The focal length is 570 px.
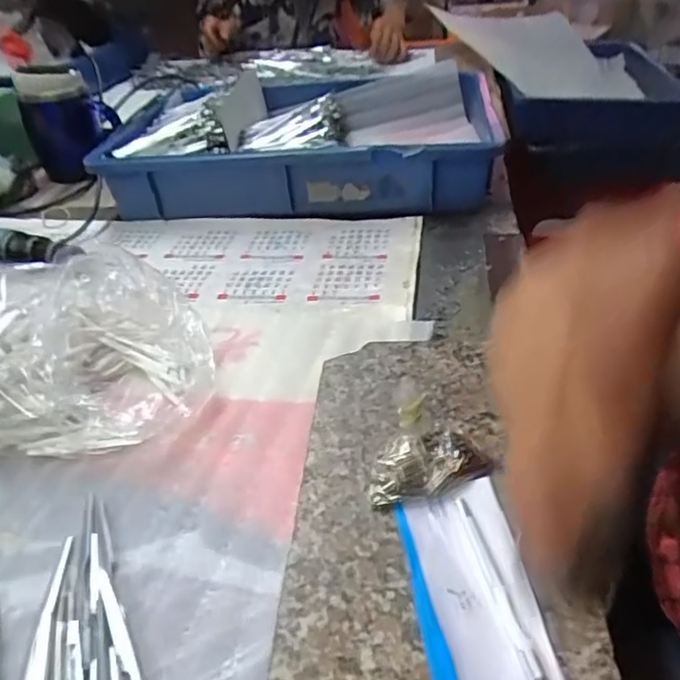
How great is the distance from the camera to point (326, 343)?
17.12 inches

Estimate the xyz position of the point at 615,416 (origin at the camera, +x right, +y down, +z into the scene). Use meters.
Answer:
(0.062, 0.017, 0.129)

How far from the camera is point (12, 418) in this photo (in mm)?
364

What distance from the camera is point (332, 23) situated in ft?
4.475

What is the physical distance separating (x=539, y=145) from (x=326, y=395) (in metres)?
0.763

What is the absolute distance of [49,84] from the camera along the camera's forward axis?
2.382ft

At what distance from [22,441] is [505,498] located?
29.6 cm

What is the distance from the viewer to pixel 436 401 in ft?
1.104

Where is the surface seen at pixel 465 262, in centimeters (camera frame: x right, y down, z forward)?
(11.3, -7.0, 51.8)

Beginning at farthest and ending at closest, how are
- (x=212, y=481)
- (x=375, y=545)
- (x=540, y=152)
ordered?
(x=540, y=152), (x=212, y=481), (x=375, y=545)

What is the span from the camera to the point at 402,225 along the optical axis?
1.933 ft

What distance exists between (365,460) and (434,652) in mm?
104

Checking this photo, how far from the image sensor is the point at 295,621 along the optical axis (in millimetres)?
241

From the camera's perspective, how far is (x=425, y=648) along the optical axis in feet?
0.742

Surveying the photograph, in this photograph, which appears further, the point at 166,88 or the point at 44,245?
the point at 166,88

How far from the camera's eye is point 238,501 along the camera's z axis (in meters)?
0.326

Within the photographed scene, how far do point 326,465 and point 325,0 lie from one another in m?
1.335

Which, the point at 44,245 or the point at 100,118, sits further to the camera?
the point at 100,118

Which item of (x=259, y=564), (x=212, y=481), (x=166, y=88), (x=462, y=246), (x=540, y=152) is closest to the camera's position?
(x=259, y=564)

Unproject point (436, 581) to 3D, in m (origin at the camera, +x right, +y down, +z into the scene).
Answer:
(0.041, 0.103, 0.245)

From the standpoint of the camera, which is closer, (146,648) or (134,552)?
(146,648)

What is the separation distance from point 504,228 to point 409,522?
36.6 centimetres

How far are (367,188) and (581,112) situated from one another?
0.548 m
